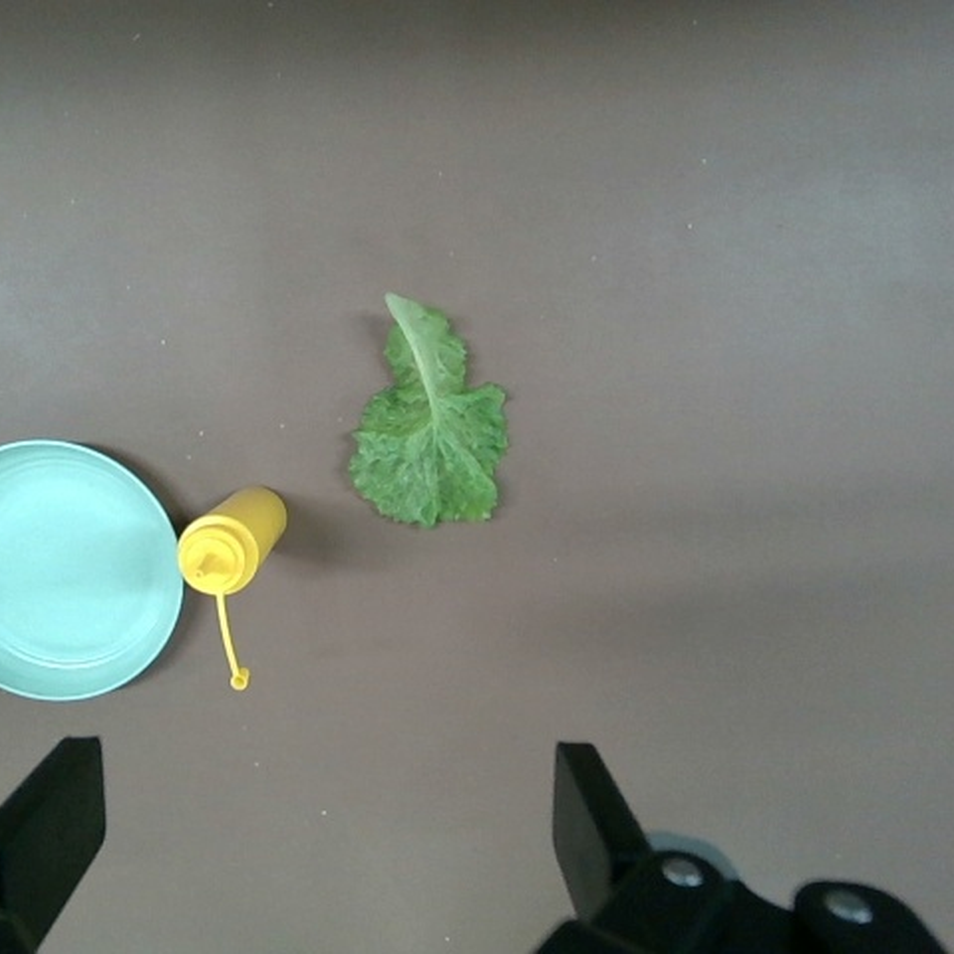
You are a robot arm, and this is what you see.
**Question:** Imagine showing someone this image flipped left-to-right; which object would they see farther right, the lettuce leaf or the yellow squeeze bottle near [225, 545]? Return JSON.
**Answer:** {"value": "the yellow squeeze bottle"}

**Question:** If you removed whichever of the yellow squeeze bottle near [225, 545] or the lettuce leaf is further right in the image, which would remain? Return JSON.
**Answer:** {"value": "the yellow squeeze bottle"}

